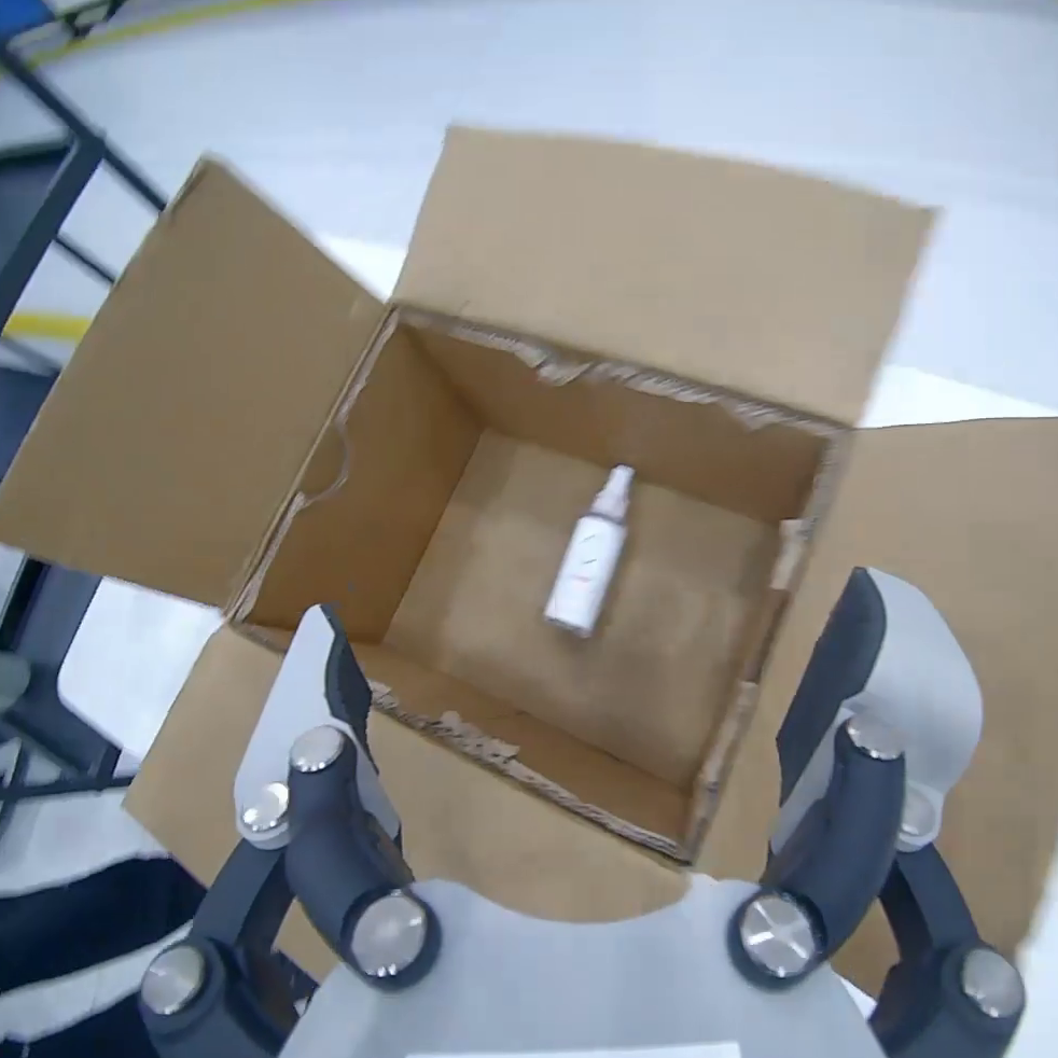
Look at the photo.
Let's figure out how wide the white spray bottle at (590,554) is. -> 42 millimetres.
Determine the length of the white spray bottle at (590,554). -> 138 millimetres.
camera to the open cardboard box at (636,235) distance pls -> 297 millimetres.
